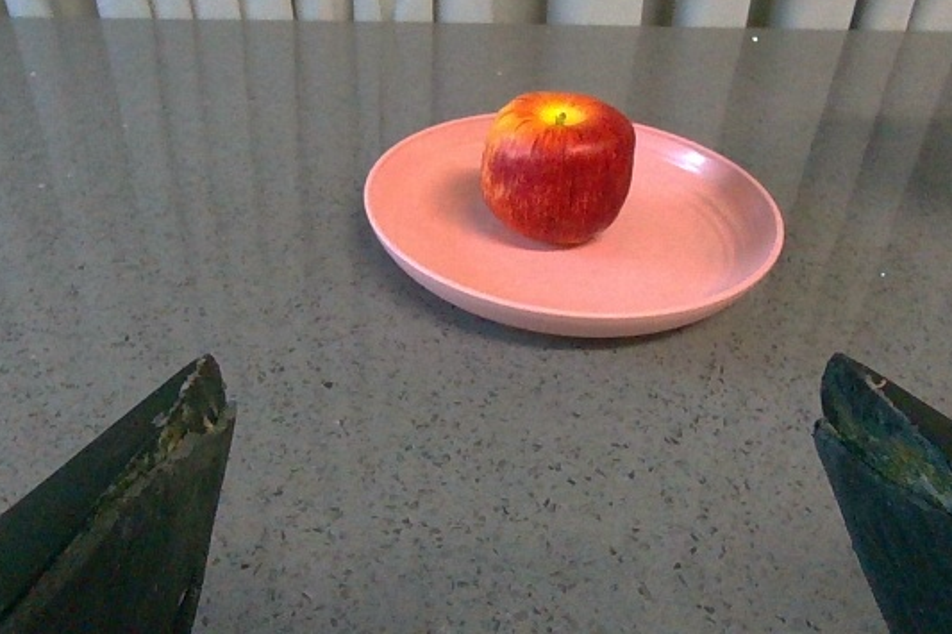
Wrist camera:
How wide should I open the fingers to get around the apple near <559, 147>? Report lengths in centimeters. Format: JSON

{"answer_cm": 6.7}

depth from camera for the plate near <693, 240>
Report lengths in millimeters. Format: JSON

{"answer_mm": 349}

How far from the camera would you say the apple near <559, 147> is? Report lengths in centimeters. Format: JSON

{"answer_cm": 30.7}

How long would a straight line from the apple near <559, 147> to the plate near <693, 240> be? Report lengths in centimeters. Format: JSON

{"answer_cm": 9.3}

